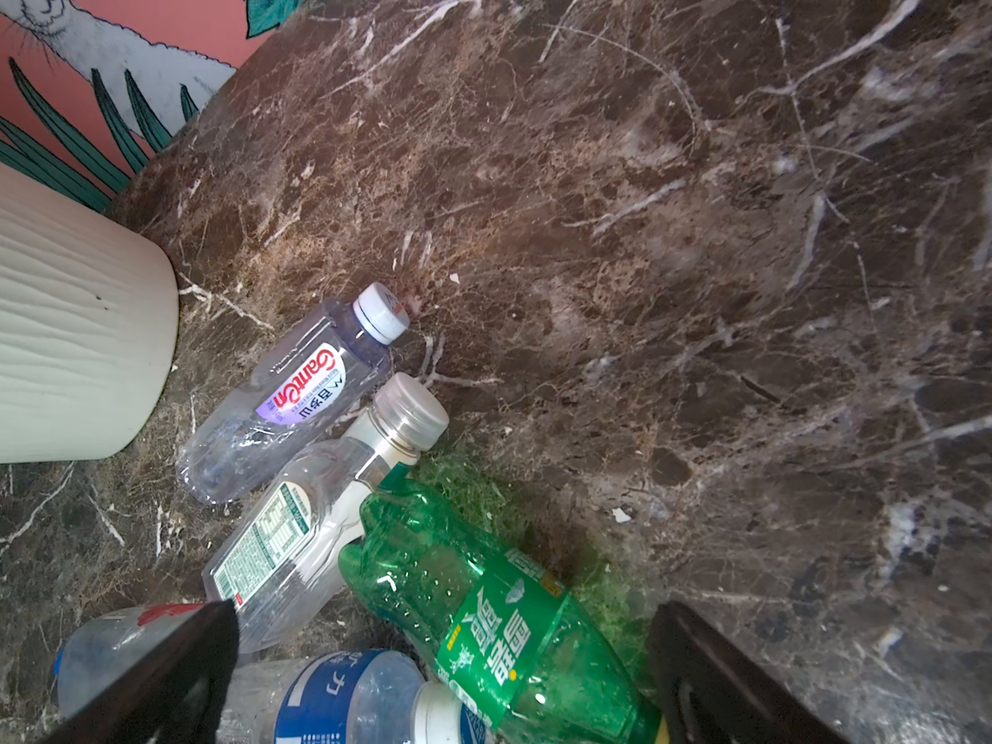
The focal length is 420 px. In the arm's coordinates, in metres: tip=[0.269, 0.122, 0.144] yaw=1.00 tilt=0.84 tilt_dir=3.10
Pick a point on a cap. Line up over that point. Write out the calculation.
Cap: at (378, 308)
Spot straight below the gripper: (568, 549)
Error right in the picture ≈ -0.086 m
Error up in the picture ≈ 0.121 m
Picture right, in the arm's axes = (cos(yaw), sin(yaw)) = (cos(1.00), sin(1.00)) = (0.540, 0.841)
Picture up, in the arm's axes = (-sin(yaw), cos(yaw)) = (-0.841, 0.540)
Move = error right × picture right + error up × picture up = -0.086 × (0.540, 0.841) + 0.121 × (-0.841, 0.540) = (-0.148, -0.007) m
Goal = tip + move = (0.269, 0.122) + (-0.148, -0.007) = (0.121, 0.115) m
Length of the move = √((-0.148)² + (-0.007)²) = 0.148 m
Lined up to begin with (within 0.02 m)? 0.148 ≥ 0.02, so no
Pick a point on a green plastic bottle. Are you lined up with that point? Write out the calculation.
Green plastic bottle: at (498, 626)
Spot straight below the gripper: (568, 549)
Error right in the picture ≈ -0.015 m
Error up in the picture ≈ -0.021 m
Picture right, in the arm's axes = (cos(yaw), sin(yaw)) = (cos(1.00), sin(1.00)) = (0.540, 0.841)
Picture up, in the arm's axes = (-sin(yaw), cos(yaw)) = (-0.841, 0.540)
Move = error right × picture right + error up × picture up = -0.015 × (0.540, 0.841) + (-0.021) × (-0.841, 0.540) = (0.010, -0.024) m
Goal = tip + move = (0.269, 0.122) + (0.010, -0.024) = (0.279, 0.098) m
Length of the move = √(0.010² + (-0.024)²) = 0.026 m
Lined up (within 0.02 m)? 0.026 ≥ 0.02, so no
